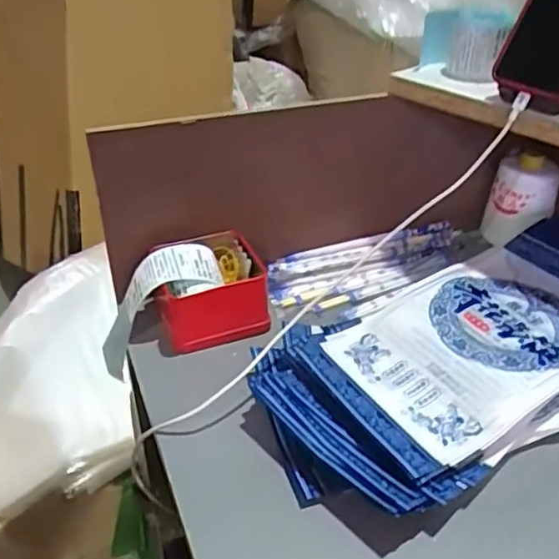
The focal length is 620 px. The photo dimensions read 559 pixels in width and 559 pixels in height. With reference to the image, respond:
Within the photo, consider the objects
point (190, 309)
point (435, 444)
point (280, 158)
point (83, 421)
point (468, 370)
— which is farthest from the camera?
point (83, 421)

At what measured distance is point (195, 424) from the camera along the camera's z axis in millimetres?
493

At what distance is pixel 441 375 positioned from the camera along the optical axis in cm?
50.1

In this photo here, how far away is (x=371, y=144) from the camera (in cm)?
64.2

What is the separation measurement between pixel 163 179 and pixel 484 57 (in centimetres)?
32.9

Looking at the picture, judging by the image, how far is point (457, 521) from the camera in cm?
42.8

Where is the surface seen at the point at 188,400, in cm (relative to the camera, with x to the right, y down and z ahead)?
(-7.4, 9.8, 50.5)

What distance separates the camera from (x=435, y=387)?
0.49m

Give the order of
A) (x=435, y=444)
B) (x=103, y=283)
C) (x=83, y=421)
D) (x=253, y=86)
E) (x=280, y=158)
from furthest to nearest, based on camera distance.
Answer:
(x=253, y=86) → (x=103, y=283) → (x=83, y=421) → (x=280, y=158) → (x=435, y=444)

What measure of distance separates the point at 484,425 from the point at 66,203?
1017 millimetres

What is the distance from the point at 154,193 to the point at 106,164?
0.06 meters

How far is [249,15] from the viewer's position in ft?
6.33

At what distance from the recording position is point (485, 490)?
17.70 inches

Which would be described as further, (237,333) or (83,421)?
(83,421)

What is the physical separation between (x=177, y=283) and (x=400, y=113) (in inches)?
10.81

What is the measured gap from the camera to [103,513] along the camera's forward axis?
774 millimetres

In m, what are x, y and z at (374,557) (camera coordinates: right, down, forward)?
(0.063, 0.184, 0.407)

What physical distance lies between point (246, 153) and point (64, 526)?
19.65 inches

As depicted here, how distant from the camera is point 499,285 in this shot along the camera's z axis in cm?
58.0

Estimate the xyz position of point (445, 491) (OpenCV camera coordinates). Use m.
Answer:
(0.114, 0.145, 0.421)

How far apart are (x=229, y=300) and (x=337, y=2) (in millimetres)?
912

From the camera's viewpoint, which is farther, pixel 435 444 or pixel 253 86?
pixel 253 86

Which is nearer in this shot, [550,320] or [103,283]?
[550,320]
